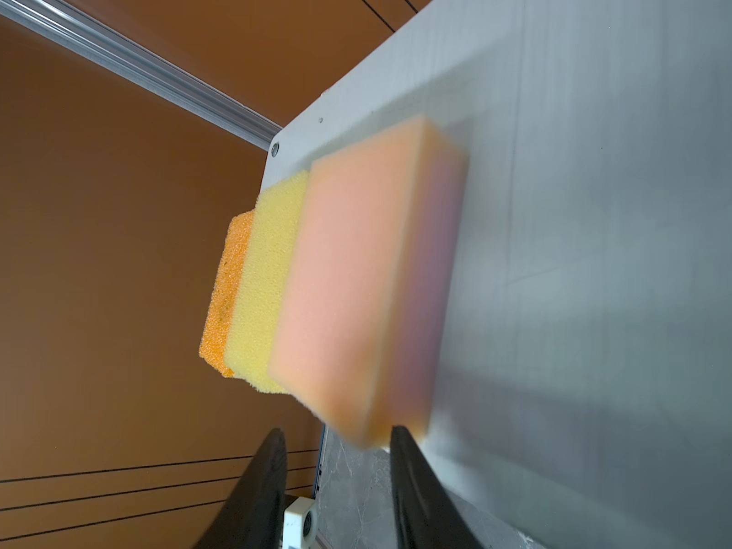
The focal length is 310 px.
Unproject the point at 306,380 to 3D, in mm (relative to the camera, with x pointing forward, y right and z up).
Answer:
(120, -24, -39)

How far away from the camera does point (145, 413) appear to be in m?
0.503

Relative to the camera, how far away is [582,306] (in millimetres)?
86

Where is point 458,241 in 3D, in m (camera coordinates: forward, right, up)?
(0.117, 0.033, 0.011)

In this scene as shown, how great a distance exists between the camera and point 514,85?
0.372 feet

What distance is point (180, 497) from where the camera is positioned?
0.541m

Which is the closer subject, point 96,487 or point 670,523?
point 670,523

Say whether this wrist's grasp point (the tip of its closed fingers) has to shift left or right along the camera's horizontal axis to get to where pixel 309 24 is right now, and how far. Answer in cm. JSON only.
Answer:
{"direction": "left", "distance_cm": 6.8}

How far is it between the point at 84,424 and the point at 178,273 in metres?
0.259

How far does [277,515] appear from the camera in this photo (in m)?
0.084

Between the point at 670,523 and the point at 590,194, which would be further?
the point at 590,194

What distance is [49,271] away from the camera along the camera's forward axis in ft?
1.371

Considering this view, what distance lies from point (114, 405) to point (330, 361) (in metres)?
0.566

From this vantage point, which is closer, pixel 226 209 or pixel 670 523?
pixel 670 523

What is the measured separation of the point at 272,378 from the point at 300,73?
50.7 centimetres

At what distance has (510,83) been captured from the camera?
11.5 cm

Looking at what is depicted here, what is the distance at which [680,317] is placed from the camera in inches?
2.87

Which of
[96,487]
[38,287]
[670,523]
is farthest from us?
[96,487]

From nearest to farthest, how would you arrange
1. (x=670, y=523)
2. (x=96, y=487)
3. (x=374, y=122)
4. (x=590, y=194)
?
(x=670, y=523), (x=590, y=194), (x=374, y=122), (x=96, y=487)

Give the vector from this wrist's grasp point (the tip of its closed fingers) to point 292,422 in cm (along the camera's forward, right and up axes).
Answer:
(59.6, -16.0, -26.4)

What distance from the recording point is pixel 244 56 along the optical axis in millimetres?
471

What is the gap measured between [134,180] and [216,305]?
1.353 feet

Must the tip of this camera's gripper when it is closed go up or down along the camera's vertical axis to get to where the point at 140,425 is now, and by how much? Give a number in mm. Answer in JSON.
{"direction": "down", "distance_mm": 195}

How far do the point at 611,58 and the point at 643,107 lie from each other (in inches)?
0.74

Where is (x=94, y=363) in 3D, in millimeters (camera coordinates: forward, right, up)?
(454, -435, -133)

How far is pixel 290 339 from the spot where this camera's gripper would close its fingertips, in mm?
51

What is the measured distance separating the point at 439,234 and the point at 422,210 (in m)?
0.011
